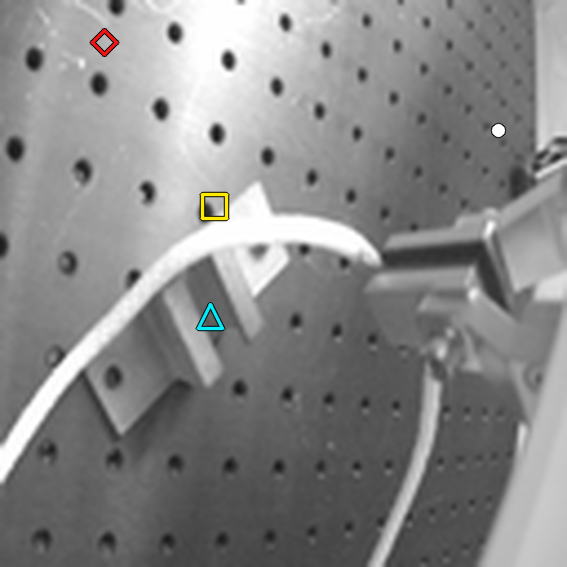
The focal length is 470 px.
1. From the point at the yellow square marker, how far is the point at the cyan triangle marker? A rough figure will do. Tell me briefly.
They're about 3 centimeters apart.
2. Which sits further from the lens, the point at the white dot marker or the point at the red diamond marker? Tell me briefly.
Looks like the point at the white dot marker.
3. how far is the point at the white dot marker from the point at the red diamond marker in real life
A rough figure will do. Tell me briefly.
That's roughly 28 centimeters.
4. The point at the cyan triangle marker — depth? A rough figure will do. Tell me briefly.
Its depth is about 18 centimeters.
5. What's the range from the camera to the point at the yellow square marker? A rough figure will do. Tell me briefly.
Approximately 18 centimeters.
